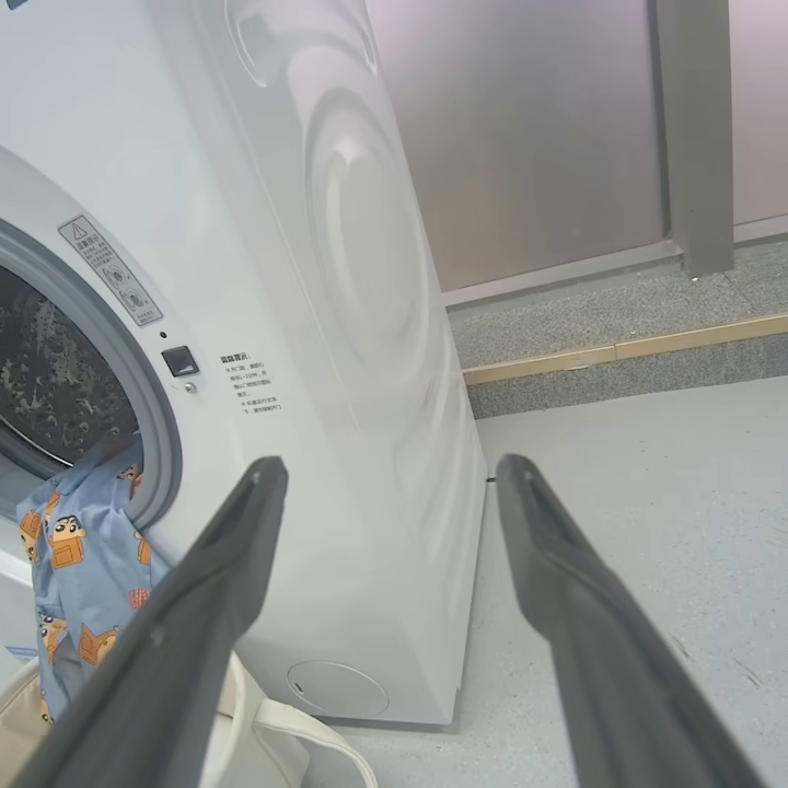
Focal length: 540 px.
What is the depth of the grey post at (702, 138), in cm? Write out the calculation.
True size ≈ 13.3 cm
Edges: (657, 140), (732, 137)
Size in the image = √((732 - 657)² + (140 - 137)²) = 75 px
Distance from the camera = focal length · true size / size in the image = 540 · 13.3 / 75 = 95.8 cm
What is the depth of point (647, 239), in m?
1.16
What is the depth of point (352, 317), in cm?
45.8
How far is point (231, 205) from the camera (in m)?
0.32
